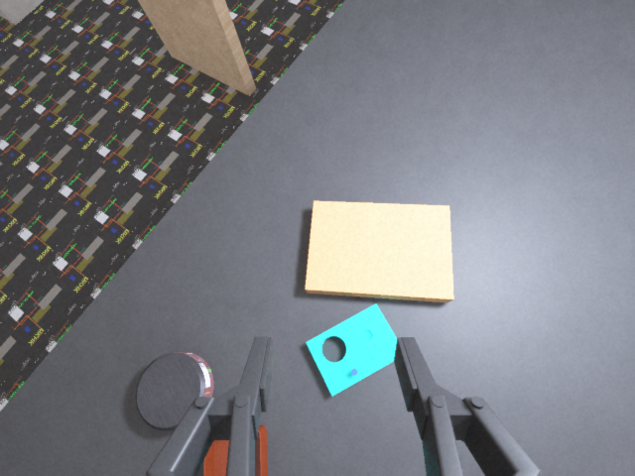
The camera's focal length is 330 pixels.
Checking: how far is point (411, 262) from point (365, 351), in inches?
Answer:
Roughly 5 in
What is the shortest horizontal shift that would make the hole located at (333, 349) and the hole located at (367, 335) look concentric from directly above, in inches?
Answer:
Roughly 2 in
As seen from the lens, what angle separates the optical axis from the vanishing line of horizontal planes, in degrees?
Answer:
Roughly 70°
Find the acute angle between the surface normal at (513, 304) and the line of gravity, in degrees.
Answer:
Roughly 0°
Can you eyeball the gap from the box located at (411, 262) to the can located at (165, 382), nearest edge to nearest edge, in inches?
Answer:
Roughly 6 in
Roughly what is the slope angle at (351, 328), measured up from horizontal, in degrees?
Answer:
Roughly 0°
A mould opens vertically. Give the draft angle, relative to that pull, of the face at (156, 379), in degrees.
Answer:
Roughly 90°
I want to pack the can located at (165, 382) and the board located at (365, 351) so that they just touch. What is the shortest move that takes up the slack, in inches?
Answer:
Roughly 5 in
